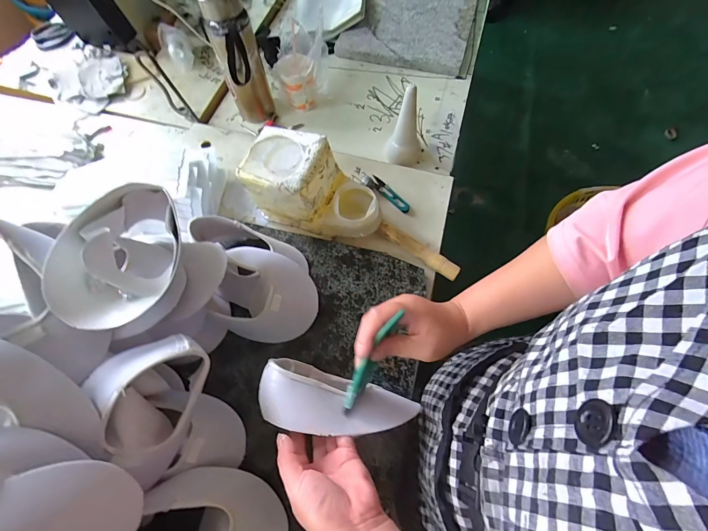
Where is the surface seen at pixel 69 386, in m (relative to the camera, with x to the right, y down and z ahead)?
(-0.267, 0.114, 0.315)

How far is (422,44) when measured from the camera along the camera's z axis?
0.766m

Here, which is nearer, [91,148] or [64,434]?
[64,434]

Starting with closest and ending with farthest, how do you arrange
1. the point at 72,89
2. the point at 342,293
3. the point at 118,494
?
the point at 118,494, the point at 342,293, the point at 72,89

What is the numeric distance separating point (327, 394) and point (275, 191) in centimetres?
28.9

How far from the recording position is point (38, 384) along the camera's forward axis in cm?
29.9

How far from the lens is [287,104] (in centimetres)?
73.1

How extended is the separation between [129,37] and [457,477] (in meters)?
1.055

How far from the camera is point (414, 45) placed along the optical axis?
2.510 feet

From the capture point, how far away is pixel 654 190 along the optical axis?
11.24 inches

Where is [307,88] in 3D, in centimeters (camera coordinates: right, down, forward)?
(-9.4, -36.3, 68.5)

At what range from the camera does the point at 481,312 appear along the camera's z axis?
0.370 m

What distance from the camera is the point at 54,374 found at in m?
0.311

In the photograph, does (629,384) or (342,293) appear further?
(342,293)

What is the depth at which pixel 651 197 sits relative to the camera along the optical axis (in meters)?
0.285

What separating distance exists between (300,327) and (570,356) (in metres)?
0.356

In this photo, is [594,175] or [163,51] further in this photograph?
[594,175]

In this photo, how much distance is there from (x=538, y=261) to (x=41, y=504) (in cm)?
48.3

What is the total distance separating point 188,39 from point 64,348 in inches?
29.19

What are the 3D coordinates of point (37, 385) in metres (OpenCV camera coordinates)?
(-0.283, 0.107, 0.299)

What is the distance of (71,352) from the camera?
1.083 feet

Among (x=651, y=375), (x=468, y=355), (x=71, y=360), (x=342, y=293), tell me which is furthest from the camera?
(x=342, y=293)

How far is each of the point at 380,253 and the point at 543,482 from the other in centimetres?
39.6
